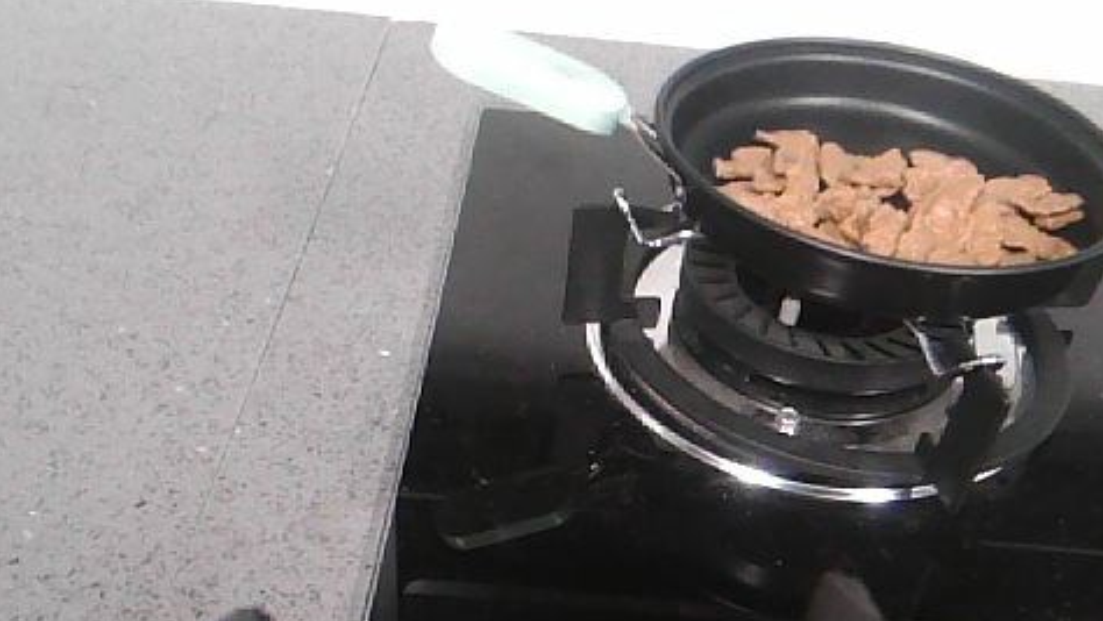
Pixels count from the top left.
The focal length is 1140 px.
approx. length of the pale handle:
7 cm
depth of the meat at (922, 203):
39 cm
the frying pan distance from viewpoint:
46 cm
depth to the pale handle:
35 cm
